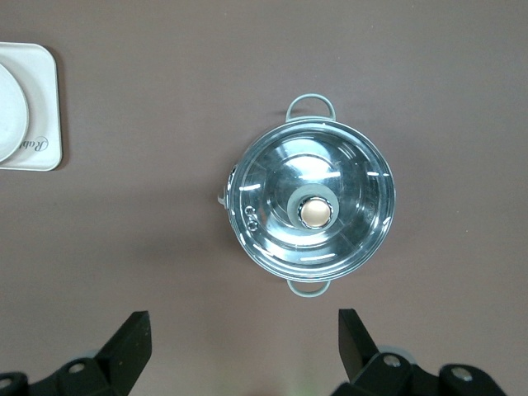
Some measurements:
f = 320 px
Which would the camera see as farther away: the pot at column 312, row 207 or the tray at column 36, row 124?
tray
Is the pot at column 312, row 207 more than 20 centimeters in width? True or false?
true
